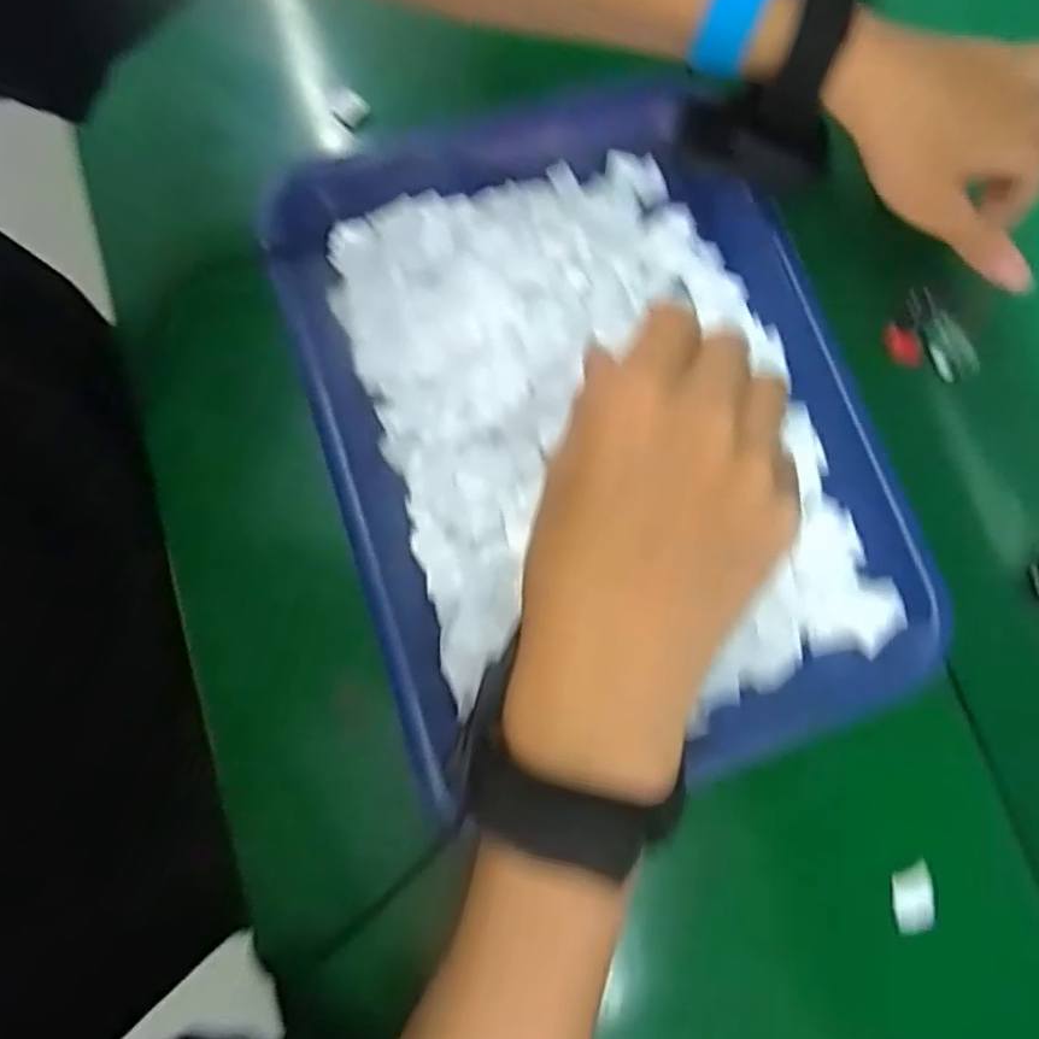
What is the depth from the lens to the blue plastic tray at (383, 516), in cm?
36.0
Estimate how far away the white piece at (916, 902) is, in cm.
33.6
